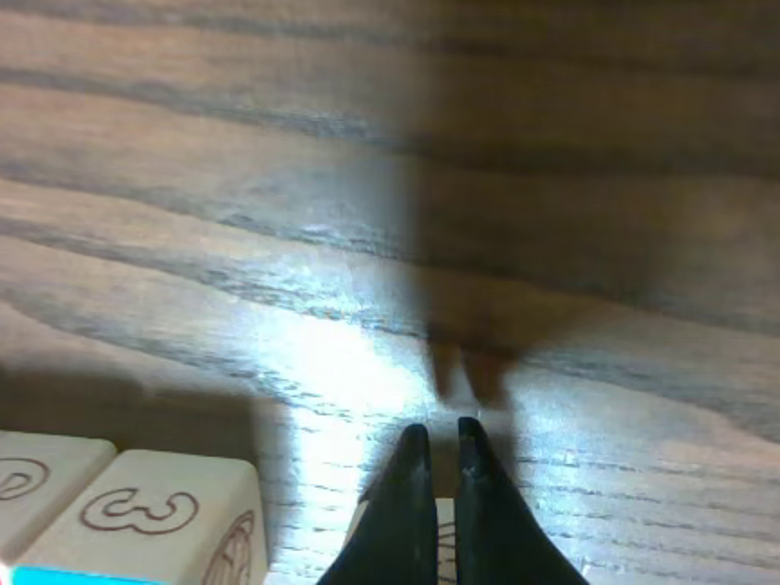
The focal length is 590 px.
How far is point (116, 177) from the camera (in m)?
0.102
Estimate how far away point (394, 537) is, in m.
0.062
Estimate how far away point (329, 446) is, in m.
0.114
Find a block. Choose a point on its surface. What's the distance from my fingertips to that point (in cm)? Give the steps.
Where the fingertips would meet: at (424, 472), depth ≈ 9.5 cm
Block: at (161, 524), depth ≈ 10.0 cm
Forward = object depth - fingertip depth = 10.0 - 9.5 = 0.5 cm
Right of the fingertips ≈ -4.5 cm
Down from the fingertips ≈ 1.1 cm
Total distance = sqrt(forward^2 + right^2 + down^2) = sqrt(0.5^2 + (-4.5)^2 + 1.1^2) = 4.7 cm
